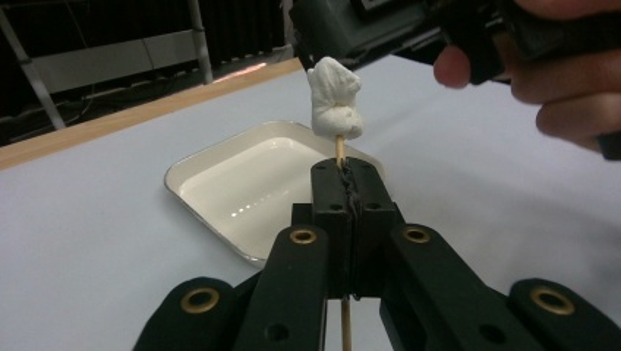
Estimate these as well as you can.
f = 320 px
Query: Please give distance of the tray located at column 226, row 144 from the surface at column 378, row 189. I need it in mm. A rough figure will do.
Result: 250
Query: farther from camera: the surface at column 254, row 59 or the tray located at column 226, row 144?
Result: surface at column 254, row 59
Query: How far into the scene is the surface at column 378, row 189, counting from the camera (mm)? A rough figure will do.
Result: 88
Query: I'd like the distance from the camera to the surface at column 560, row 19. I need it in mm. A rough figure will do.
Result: 110
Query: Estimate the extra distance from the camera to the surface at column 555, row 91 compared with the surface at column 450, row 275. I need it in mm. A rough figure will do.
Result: 68
